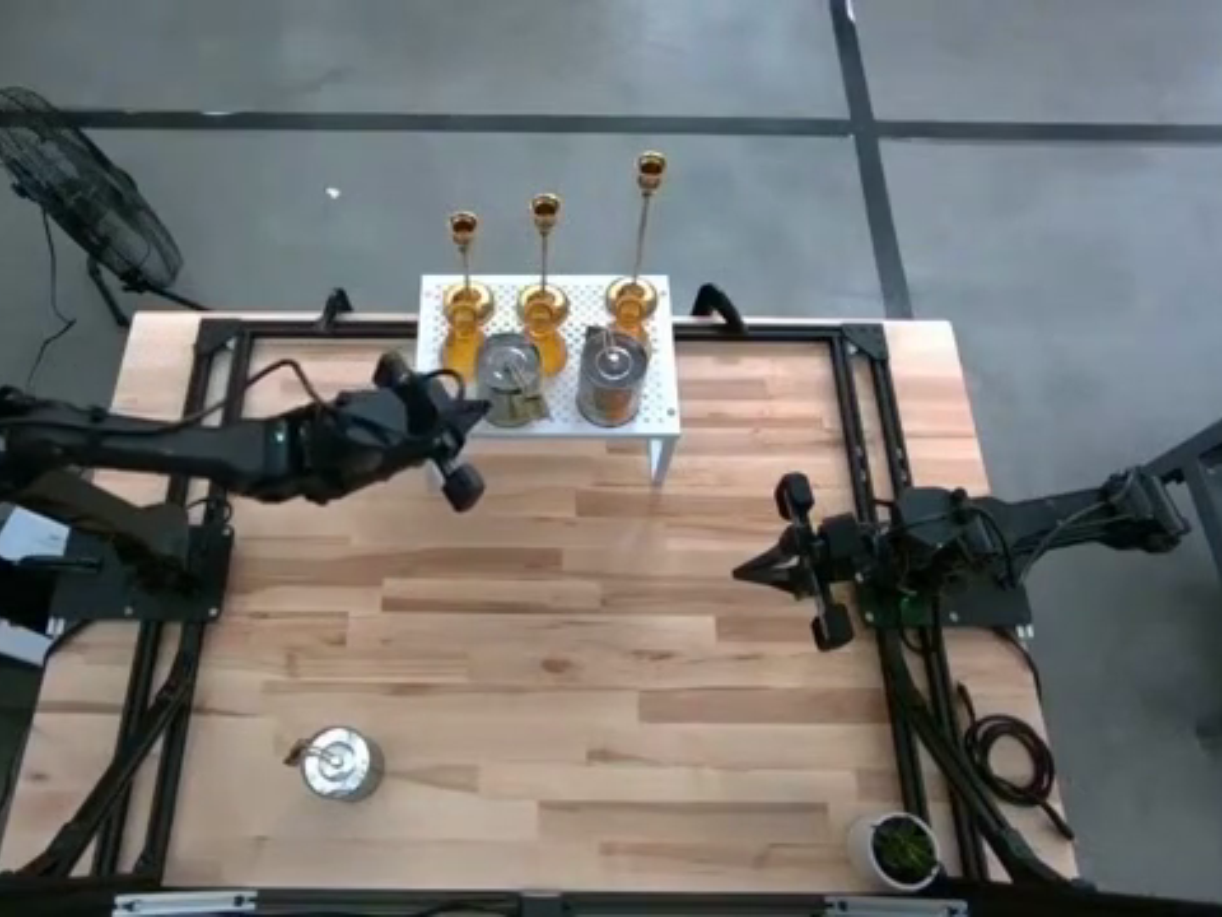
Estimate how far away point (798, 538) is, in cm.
86.9
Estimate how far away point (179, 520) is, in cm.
92.9
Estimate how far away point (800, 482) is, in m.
0.883
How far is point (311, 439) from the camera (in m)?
0.757
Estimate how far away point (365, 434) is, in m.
0.714
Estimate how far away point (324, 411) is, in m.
0.711
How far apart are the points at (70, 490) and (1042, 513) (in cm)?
99.8
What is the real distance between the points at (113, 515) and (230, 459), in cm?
20.4
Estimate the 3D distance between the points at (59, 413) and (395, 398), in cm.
29.3
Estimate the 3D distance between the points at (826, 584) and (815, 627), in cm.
5.1
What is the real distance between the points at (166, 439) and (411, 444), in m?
0.222
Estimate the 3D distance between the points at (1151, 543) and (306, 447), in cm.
91.4
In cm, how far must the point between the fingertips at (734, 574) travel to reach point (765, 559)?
3.6
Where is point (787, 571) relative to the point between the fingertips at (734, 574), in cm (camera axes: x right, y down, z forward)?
5.2, -0.5, -1.9
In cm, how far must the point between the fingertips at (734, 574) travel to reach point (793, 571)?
6.1
